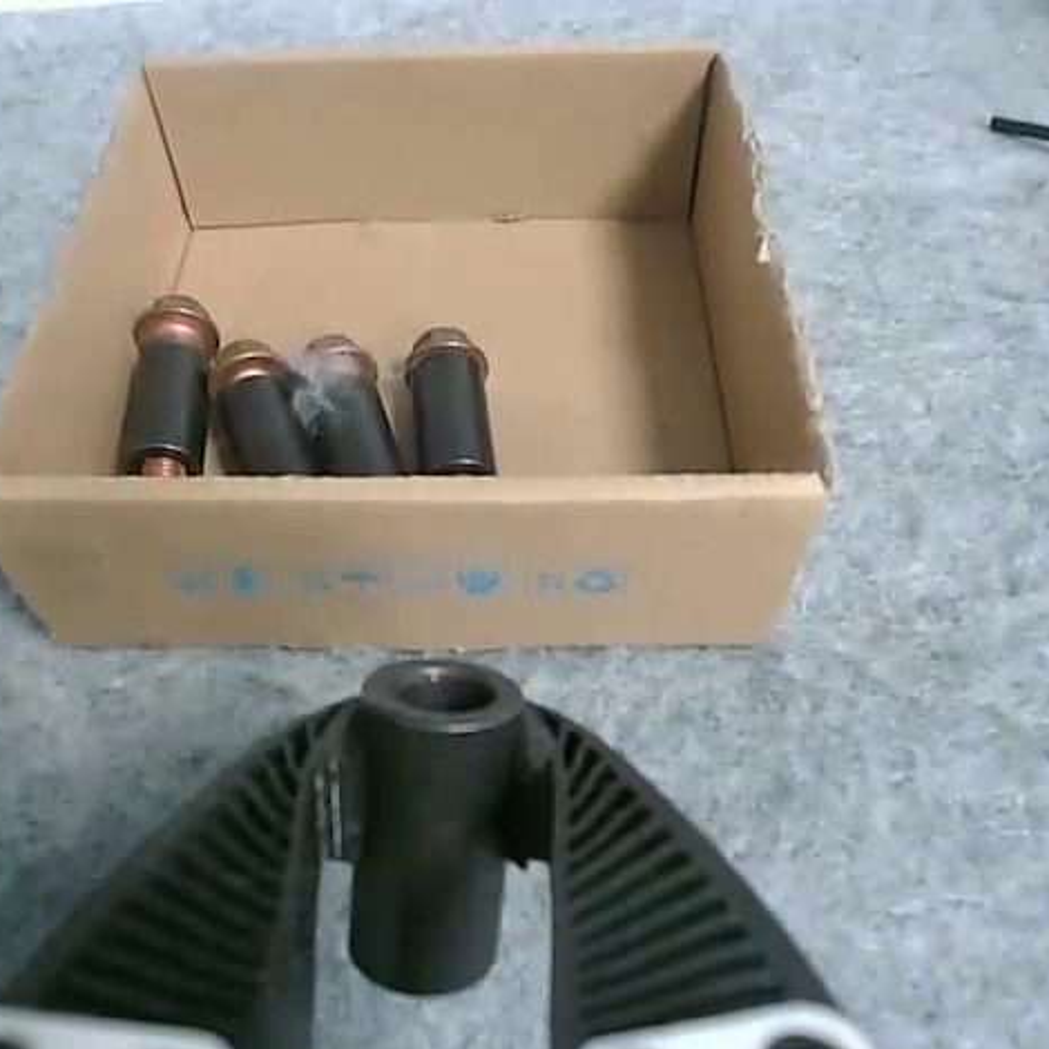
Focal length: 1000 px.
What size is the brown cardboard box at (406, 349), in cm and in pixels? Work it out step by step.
True span ≈ 15.3 cm
Edges: (18, 356), (801, 342)
Apparent span = √((801 - 18)² + (356 - 342)²) = 783 px
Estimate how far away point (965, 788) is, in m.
0.19
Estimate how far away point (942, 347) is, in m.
0.26
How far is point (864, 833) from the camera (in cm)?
18.4
